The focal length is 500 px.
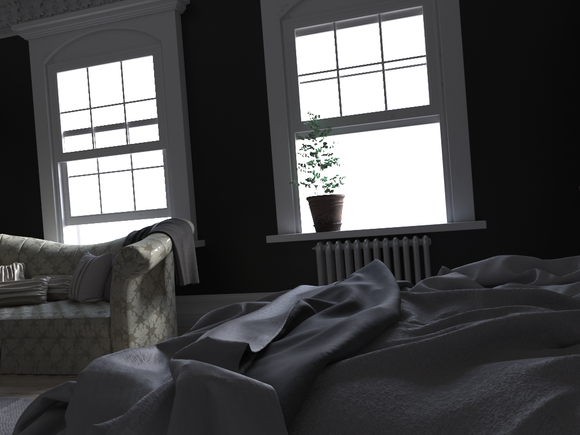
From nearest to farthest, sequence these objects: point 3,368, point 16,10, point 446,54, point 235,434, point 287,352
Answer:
point 235,434, point 287,352, point 3,368, point 446,54, point 16,10

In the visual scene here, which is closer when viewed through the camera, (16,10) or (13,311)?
(13,311)

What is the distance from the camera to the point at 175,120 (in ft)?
17.2

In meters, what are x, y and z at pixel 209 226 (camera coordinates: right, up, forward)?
(-0.85, 0.01, 5.31)

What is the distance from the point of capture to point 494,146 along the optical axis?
4.55 m

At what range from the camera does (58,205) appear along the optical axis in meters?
5.70

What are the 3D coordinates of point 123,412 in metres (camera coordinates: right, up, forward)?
(-0.32, -0.36, 0.97)

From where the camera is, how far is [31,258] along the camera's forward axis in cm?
507

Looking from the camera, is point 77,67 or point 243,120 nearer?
point 243,120

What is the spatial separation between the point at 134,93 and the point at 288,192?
6.74 feet

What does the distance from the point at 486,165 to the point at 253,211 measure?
7.50 ft

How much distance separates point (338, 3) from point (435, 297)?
386 centimetres

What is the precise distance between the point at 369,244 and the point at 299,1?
246 centimetres

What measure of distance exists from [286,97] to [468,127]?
5.70 feet

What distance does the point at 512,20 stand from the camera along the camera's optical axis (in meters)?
4.48

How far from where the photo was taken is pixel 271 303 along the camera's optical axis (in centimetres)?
194

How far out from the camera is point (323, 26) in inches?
191

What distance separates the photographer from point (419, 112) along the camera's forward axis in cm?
460

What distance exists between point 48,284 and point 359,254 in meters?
2.91

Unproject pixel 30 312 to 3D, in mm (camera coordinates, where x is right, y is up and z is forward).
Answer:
(-2124, -698, 4107)

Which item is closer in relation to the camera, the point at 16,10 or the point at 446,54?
the point at 446,54

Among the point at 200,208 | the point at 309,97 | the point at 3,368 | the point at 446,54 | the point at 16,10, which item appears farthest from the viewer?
the point at 16,10

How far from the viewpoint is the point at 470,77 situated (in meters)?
4.58
